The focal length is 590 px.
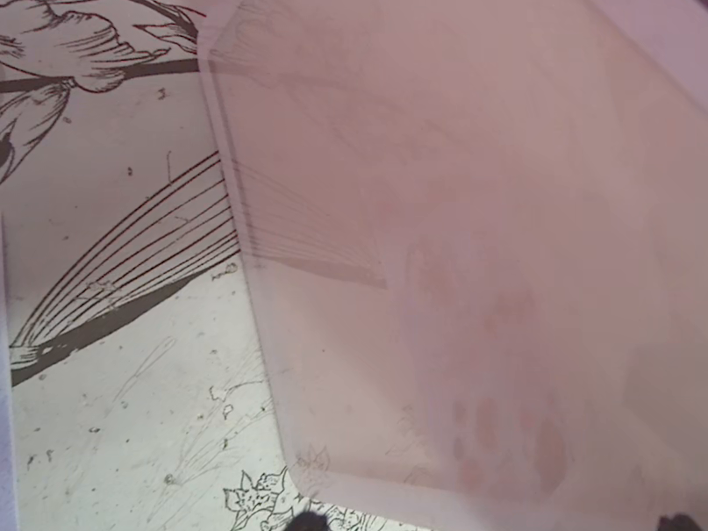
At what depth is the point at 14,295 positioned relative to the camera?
0.23 m

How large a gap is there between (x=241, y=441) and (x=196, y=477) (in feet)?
0.06

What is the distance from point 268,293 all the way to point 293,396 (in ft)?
0.12

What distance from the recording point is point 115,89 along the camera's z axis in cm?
24.3

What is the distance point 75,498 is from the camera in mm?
228

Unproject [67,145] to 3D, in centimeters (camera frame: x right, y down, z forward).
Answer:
(-9.7, -4.2, 23.9)

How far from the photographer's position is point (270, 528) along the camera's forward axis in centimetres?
23.7

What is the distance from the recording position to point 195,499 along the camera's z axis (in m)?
0.23

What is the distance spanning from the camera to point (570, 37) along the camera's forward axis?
92mm

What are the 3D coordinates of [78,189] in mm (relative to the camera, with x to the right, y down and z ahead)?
(-93, -27, 238)

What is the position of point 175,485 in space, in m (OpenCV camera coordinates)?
(-0.058, 0.070, 0.233)

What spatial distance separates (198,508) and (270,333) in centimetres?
6.1

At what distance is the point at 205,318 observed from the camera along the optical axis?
24.0 centimetres

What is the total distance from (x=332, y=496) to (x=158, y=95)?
15.3cm

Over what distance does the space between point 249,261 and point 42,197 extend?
0.230ft

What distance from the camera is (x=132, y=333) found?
0.773 feet

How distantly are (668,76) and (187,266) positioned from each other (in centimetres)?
19.5

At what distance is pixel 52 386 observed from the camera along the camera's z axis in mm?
230
